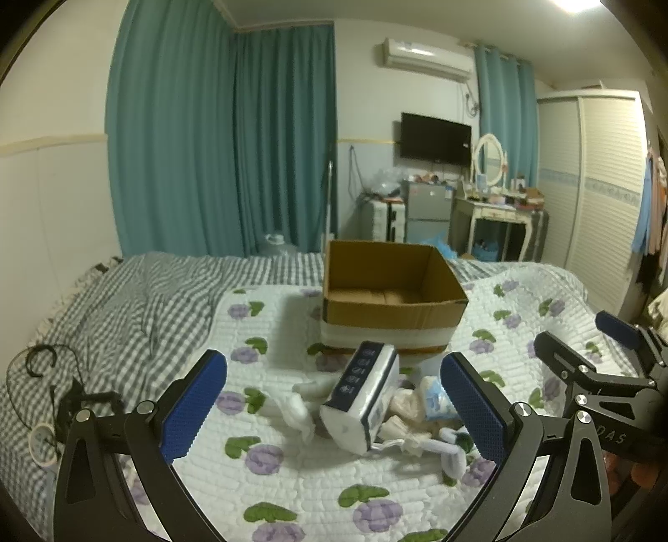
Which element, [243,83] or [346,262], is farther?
[243,83]

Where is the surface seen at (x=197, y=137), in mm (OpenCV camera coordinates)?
(-845, -905, 1282)

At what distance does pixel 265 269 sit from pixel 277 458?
1.554 feet

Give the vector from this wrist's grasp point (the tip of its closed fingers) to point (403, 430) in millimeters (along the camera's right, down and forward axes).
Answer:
(78, 128, 108)

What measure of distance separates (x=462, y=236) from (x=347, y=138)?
1.342 m

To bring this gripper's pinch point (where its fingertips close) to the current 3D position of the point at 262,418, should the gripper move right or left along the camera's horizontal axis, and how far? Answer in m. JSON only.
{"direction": "left", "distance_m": 0.088}

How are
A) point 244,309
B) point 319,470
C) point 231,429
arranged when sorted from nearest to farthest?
1. point 319,470
2. point 231,429
3. point 244,309

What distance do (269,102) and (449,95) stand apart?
64.94 inches

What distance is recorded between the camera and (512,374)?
322 mm

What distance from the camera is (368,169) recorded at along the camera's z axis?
6.872 ft

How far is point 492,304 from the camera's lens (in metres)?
0.488

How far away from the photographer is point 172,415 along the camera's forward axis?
0.063 metres

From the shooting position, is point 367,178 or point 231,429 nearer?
point 231,429

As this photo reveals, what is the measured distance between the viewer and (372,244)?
480 millimetres

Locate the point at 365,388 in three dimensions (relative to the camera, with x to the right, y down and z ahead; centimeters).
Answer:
(3.3, 10.7, 24.1)

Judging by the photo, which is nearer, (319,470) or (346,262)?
(319,470)

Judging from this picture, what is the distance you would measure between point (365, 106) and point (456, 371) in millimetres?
2358

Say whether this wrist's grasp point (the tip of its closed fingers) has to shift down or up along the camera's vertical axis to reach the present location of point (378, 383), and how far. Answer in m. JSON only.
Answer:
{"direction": "down", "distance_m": 0.071}

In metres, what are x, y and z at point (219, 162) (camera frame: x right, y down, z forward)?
(-0.841, -0.883, 1.654)

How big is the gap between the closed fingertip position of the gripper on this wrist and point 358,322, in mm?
218

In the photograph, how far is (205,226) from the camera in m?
1.540

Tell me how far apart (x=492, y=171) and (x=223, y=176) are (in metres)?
2.424

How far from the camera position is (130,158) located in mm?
736

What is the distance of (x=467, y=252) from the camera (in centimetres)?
200.9

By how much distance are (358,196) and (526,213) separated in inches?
63.26

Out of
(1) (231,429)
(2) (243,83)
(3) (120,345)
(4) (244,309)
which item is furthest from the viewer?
(2) (243,83)

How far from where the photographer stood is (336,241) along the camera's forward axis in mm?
477
